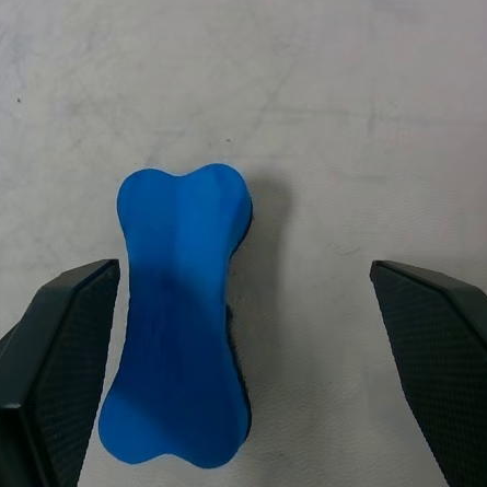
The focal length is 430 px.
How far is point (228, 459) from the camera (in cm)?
8.9
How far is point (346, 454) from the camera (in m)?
0.101
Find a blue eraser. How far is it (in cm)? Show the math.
Position in the image: (176, 399)
Edges: (174, 454), (175, 176)
Size in the image = √((175 - 174)² + (454 - 176)²) = 278 px
Actual size ≈ 6.5 cm
Distance = focal length × actual size / size in the image = 430 × 6.5 / 278 = 10.1 cm
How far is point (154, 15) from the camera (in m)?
0.150
